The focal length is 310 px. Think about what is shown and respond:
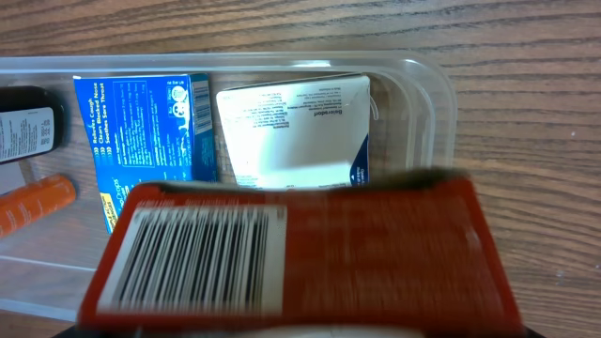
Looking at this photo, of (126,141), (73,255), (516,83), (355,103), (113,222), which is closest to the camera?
(355,103)

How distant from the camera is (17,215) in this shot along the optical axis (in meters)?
0.220

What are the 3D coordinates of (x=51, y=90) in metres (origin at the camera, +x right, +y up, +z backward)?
(-0.194, 0.061, -0.238)

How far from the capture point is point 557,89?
17.3 cm

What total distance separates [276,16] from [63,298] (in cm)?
34.9

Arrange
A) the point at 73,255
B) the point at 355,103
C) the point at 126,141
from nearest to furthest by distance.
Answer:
the point at 355,103
the point at 126,141
the point at 73,255

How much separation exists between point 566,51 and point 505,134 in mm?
52

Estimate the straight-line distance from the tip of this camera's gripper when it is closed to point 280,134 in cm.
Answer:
8.7

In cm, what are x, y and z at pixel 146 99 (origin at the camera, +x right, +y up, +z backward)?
(-9.3, 4.2, -18.7)

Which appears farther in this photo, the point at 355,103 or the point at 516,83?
the point at 516,83

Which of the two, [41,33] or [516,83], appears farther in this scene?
[41,33]

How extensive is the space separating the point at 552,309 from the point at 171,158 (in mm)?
283

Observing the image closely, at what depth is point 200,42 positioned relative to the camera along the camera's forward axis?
204mm

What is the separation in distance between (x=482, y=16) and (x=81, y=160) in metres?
0.308

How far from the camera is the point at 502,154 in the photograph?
189 millimetres

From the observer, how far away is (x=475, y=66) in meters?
0.177

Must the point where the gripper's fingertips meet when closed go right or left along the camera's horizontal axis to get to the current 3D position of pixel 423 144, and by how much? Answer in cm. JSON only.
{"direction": "right", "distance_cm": 8.2}

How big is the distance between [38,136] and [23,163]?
0.073m

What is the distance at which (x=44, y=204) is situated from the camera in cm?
23.7

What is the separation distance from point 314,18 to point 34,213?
9.84 inches

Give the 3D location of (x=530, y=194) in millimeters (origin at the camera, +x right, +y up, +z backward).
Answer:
(149, -17, -193)

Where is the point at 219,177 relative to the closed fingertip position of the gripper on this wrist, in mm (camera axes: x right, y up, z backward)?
(-58, 27, -132)

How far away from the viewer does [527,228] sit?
20.0cm

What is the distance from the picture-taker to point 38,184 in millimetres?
241

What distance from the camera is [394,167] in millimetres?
205

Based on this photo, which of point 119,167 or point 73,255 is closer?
point 119,167

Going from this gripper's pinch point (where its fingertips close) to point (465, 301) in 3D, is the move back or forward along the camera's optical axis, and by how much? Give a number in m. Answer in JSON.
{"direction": "back", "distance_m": 0.040}
